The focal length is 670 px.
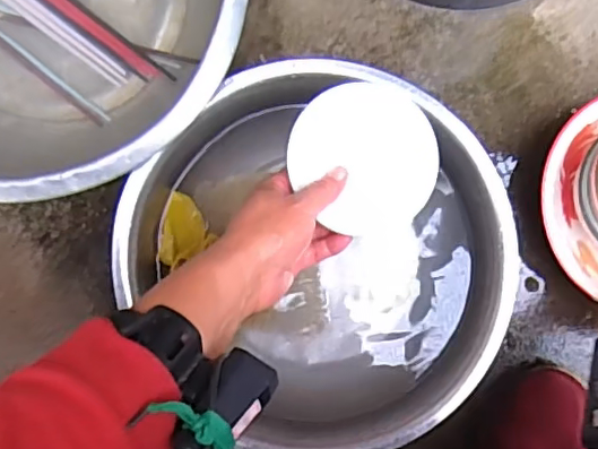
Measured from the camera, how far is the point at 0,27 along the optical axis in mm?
682

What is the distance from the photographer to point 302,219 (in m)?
0.468

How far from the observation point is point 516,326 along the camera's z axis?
2.205 feet

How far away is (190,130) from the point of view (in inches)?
23.08

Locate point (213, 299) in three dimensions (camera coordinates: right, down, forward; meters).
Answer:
(-0.055, 0.048, 0.432)

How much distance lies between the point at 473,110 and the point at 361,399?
1.025 ft

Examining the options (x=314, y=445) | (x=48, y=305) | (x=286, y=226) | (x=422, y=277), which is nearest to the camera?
(x=286, y=226)

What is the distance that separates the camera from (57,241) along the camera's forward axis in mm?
718

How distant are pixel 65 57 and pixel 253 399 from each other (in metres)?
0.435

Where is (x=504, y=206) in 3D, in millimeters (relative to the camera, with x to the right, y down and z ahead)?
(180, -16, 575)

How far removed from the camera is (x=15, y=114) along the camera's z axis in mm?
689

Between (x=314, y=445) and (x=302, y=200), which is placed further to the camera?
(x=314, y=445)

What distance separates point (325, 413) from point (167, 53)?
1.241 feet

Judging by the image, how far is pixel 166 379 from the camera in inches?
14.80

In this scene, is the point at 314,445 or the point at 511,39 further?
the point at 511,39

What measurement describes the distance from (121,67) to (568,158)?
0.440 m

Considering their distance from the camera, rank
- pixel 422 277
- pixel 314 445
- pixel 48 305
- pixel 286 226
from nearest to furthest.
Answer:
pixel 286 226
pixel 314 445
pixel 422 277
pixel 48 305

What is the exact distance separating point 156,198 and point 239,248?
20.3 cm

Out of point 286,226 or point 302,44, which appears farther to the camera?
point 302,44

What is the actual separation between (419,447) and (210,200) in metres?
0.334

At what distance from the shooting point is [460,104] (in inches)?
26.89

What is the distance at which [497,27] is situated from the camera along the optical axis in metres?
0.682

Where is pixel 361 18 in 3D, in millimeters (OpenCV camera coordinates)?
(65, -213, 693)
